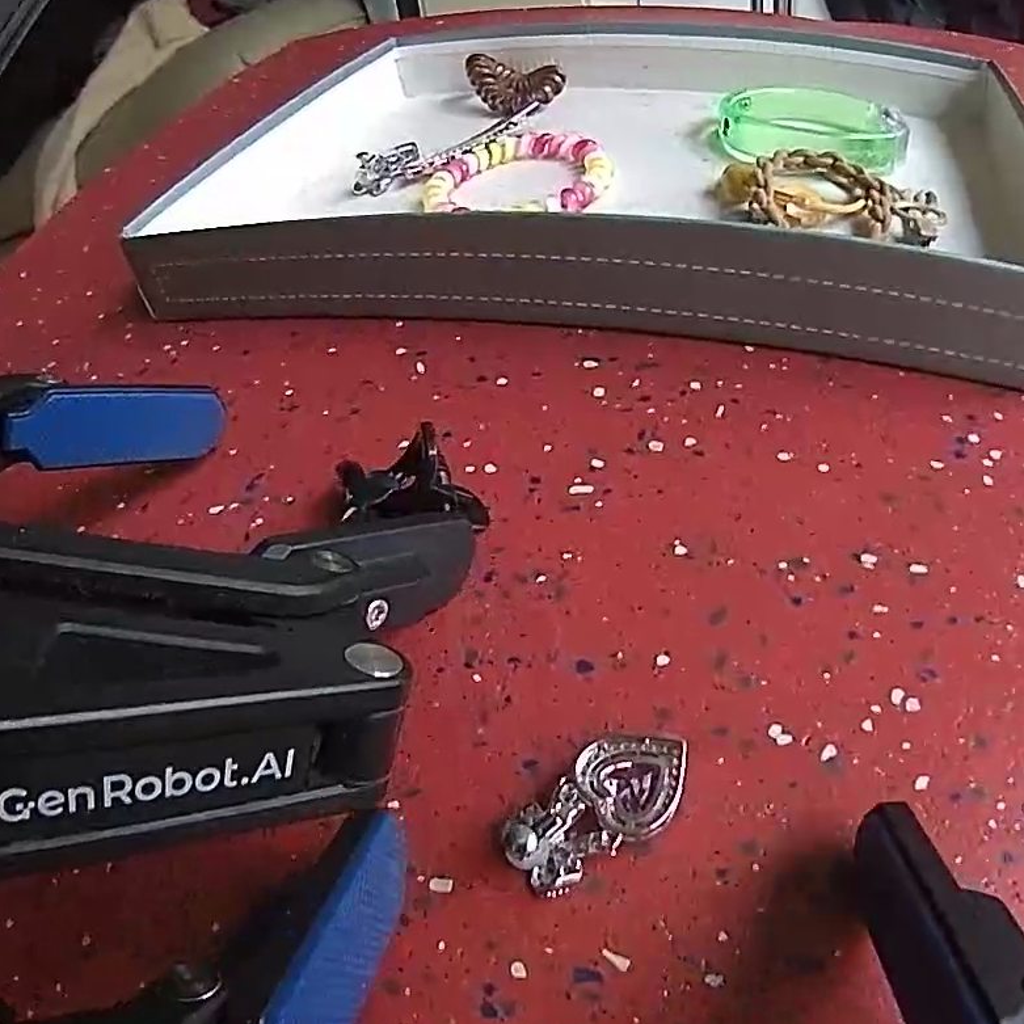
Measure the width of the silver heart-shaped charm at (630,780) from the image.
Something like 1.7 centimetres.

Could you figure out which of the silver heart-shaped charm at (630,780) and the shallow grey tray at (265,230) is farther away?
It's the shallow grey tray.

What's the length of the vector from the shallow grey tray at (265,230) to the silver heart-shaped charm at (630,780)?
It's about 18.1 centimetres.

